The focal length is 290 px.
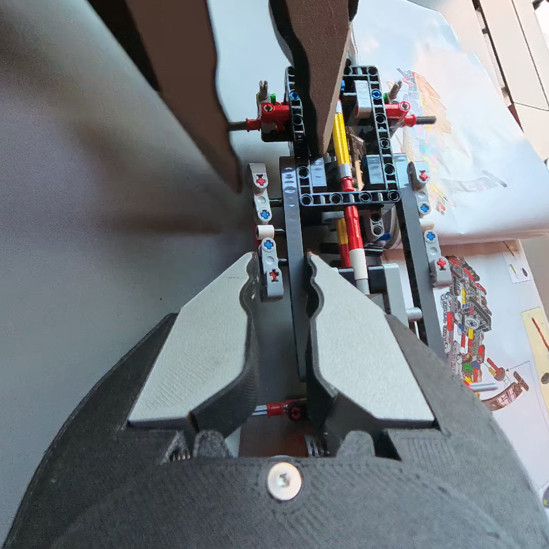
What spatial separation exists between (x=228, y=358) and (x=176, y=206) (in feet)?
0.401

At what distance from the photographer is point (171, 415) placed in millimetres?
64

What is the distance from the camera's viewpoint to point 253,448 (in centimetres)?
15.5

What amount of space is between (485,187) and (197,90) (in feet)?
0.818

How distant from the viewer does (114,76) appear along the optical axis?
17.8 centimetres

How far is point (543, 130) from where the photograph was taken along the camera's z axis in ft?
1.252

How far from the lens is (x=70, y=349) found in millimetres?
137

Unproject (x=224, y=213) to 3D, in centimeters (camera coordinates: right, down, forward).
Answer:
(-3.1, -3.8, 18.3)

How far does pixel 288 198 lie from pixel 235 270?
56 mm

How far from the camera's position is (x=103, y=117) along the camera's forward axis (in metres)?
0.170

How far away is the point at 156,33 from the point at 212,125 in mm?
34

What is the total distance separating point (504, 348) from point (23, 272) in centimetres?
34.4

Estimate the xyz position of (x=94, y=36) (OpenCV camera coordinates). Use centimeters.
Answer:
(-10.7, -14.1, 18.0)

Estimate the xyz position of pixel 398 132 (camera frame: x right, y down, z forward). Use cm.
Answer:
(10.2, -11.6, 23.6)

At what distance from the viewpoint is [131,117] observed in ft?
0.577

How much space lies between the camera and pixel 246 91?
0.696 ft

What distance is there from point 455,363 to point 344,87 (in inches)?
8.35

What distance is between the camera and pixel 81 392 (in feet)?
0.440
